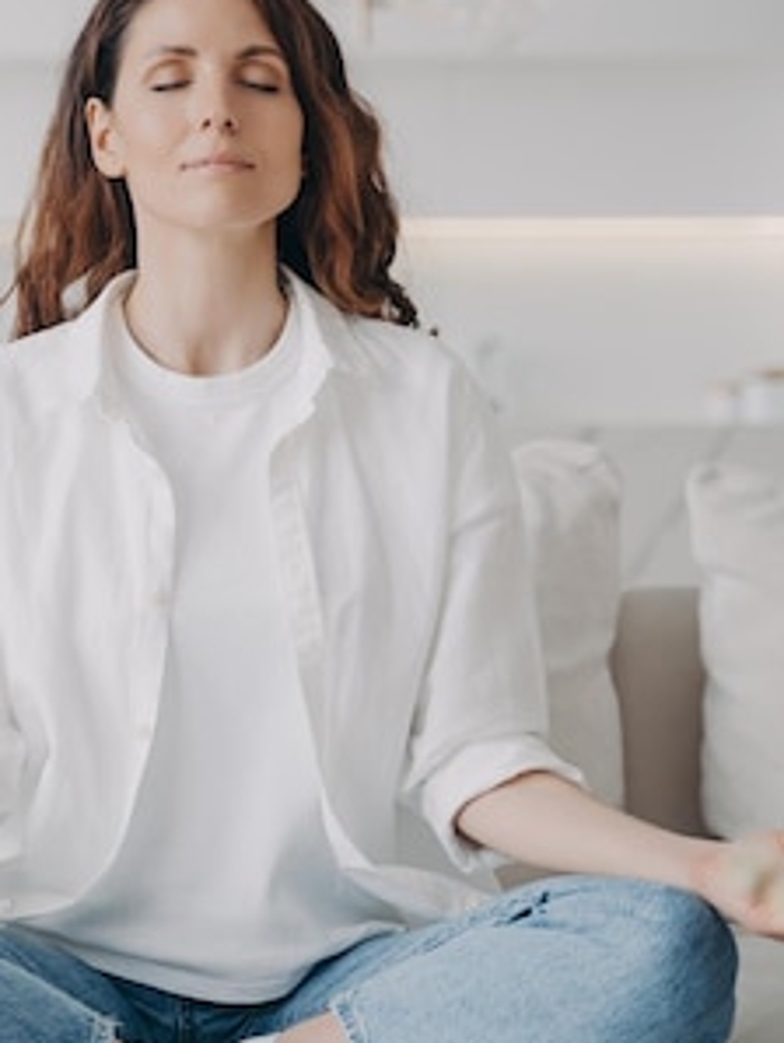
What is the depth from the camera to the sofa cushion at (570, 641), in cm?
249.6
